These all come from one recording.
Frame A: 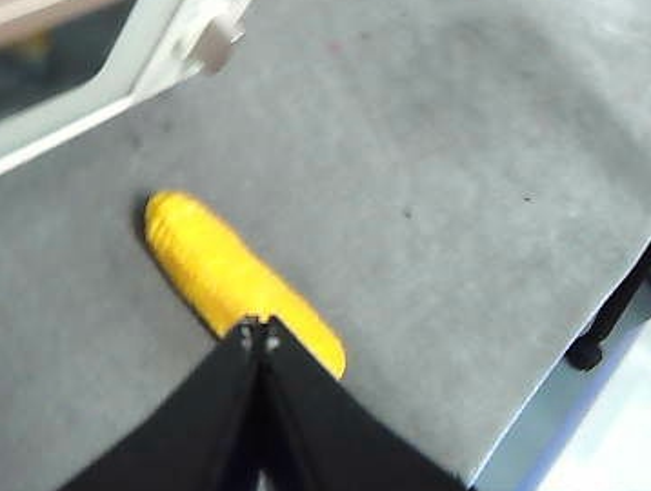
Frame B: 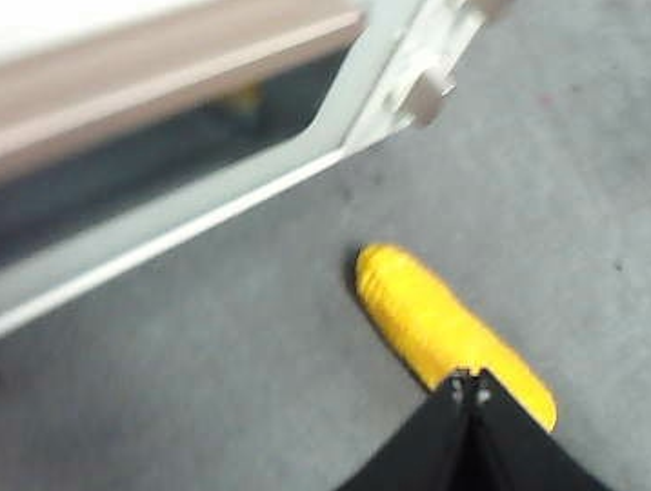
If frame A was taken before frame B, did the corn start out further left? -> Yes
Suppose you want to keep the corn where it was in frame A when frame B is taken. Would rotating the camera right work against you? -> No
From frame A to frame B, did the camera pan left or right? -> Left
